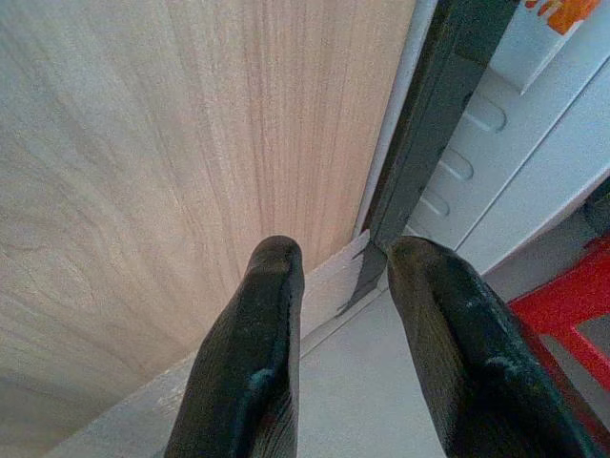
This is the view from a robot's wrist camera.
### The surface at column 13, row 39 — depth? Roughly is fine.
around 12 centimeters

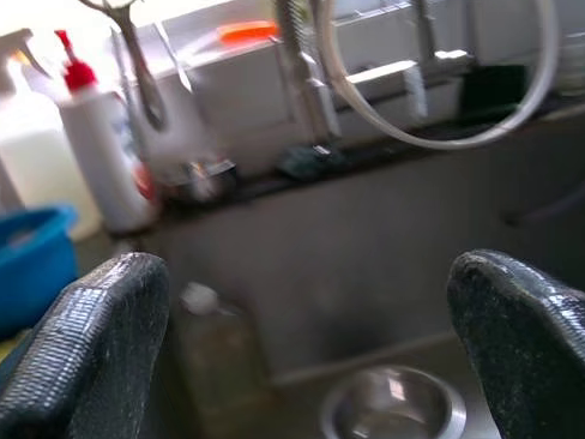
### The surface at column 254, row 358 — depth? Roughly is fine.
around 48 centimeters

